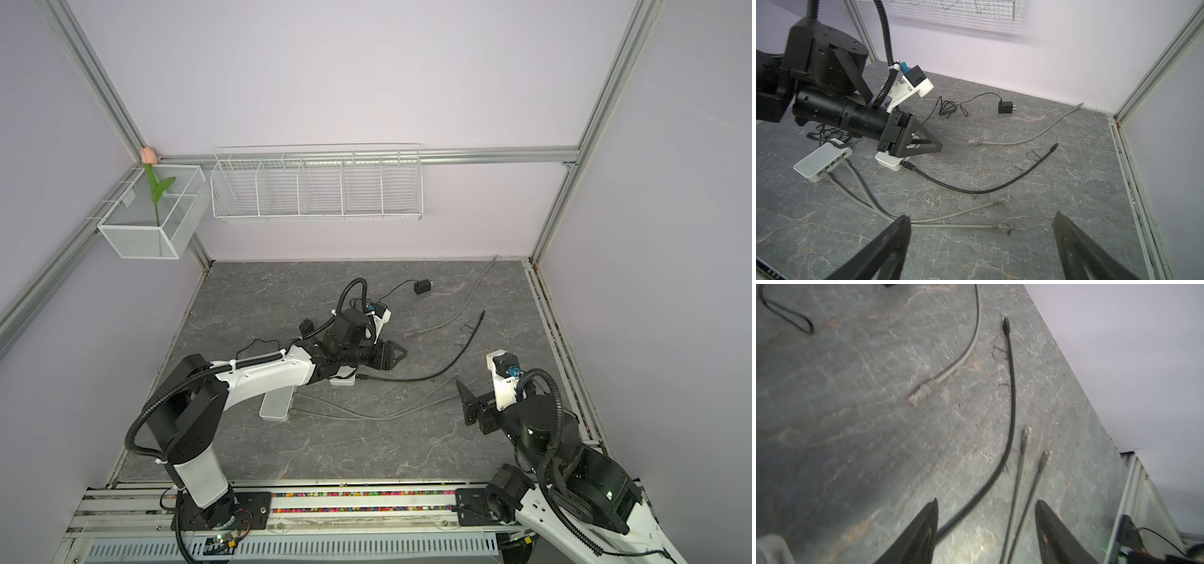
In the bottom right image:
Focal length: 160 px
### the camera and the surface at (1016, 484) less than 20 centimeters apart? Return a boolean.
false

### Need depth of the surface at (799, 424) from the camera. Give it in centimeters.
14.4 centimeters

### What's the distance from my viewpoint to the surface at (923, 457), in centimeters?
18.7 centimeters

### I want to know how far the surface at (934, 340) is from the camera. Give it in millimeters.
243 millimeters

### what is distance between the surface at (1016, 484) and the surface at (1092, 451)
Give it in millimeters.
246 millimeters

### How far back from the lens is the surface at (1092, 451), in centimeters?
37.2 centimeters

